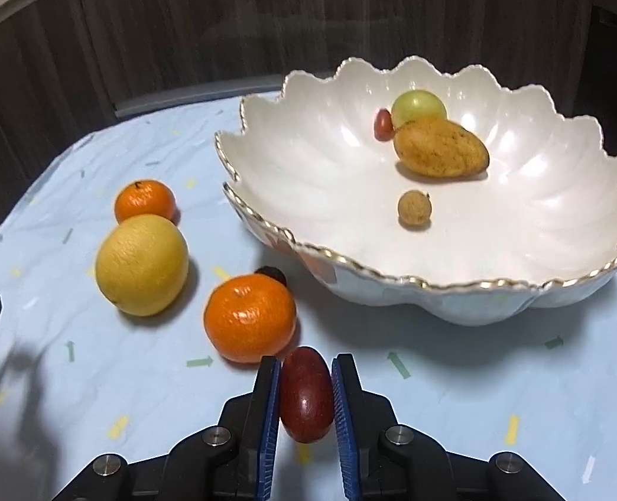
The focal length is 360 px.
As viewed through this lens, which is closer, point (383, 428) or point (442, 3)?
point (383, 428)

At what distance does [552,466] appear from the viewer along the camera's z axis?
118mm

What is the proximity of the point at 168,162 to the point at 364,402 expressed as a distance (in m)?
0.32

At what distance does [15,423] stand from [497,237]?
0.33 metres

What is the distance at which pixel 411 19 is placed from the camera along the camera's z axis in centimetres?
55.1

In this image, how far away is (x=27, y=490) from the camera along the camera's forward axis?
11.9cm

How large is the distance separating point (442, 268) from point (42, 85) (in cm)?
91.1

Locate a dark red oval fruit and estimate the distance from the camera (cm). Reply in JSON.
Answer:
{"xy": [307, 394], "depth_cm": 10.6}

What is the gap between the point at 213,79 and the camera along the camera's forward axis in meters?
0.66

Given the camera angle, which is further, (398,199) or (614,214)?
(398,199)

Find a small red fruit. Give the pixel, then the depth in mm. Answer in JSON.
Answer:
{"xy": [383, 125], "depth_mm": 311}

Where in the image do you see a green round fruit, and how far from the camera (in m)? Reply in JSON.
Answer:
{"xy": [418, 107], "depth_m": 0.277}

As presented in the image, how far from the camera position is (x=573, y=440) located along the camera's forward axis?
0.12 metres

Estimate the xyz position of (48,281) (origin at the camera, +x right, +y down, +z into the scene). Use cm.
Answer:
(-20.2, 2.1, 22.9)

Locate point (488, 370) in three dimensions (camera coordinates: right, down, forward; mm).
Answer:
(91, 60, 161)

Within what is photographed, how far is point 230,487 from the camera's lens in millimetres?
60

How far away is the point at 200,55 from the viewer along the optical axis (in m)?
0.62

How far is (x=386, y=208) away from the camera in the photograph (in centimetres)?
24.9

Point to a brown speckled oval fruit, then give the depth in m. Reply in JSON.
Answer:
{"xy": [440, 149], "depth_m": 0.246}

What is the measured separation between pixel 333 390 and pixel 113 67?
2.589ft

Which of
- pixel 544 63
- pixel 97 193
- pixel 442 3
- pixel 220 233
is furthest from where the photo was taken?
pixel 544 63

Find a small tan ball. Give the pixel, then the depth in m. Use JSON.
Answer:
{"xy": [413, 208], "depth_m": 0.220}
